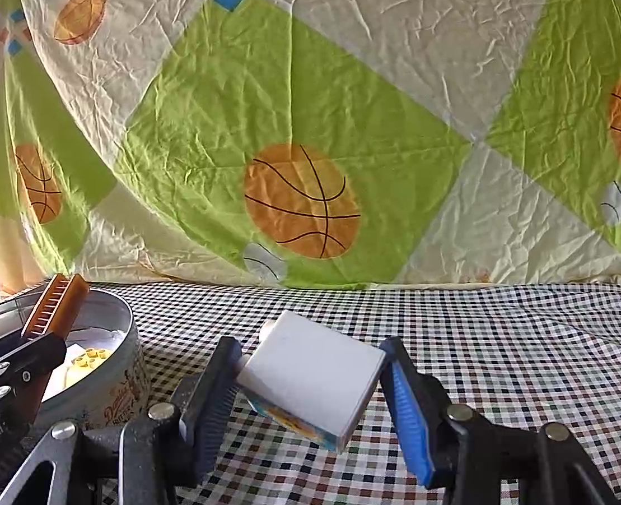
In the comparison between the spot at (514, 361) and the spot at (15, 200), the closer to the camera is the spot at (514, 361).
Of the spot at (455, 94) and the spot at (197, 365), the lower depth value goes to the spot at (197, 365).
The spot at (61, 401) lies at roughly 6.2 in from the camera.
In camera coordinates, the spot at (298, 154) has a depth of 17.0 in.
The spot at (200, 286) is at a depth of 20.6 in.
The distance separating the spot at (197, 365) and the spot at (298, 154) is roughly 11.1 in.
